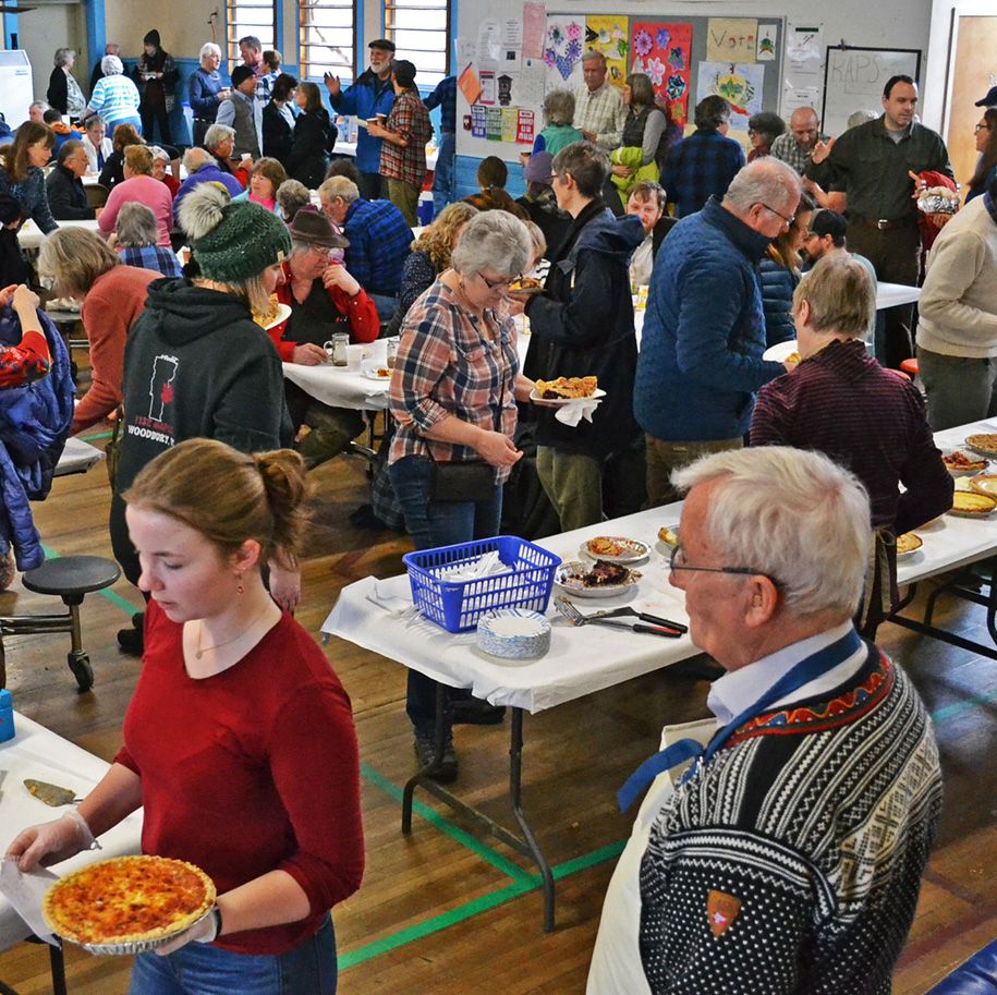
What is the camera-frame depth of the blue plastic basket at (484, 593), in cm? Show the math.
Edge pixels: (410, 589), (561, 562)
Real span across the view ≈ 36.5 cm
Apparent span = √((561 - 410)² + (589 - 562)²) = 153 px
Focal length ≈ 1380 px
Depth = focal length · real span / apparent span = 1380 · 36.5 / 153 = 329.2 cm
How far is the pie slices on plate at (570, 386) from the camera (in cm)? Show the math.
Edge pixels: (534, 389), (598, 387)
Real span across the view ≈ 19.8 cm
Apparent span = √((598 - 534)² + (389 - 387)²) = 64 px
Depth = focal length · real span / apparent span = 1380 · 19.8 / 64 = 426.9 cm
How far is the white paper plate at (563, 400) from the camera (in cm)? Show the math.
Edge pixels: (530, 395), (606, 394)
Real span across the view ≈ 23.1 cm
Apparent span = √((606 - 530)² + (395 - 394)²) = 76 px
Depth = focal length · real span / apparent span = 1380 · 23.1 / 76 = 419.4 cm
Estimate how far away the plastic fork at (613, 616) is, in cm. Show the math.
Edge pixels: (556, 609), (687, 628)
Real span across the view ≈ 32.1 cm
Apparent span = √((687 - 556)² + (628 - 609)²) = 132 px
Depth = focal length · real span / apparent span = 1380 · 32.1 / 132 = 335.6 cm
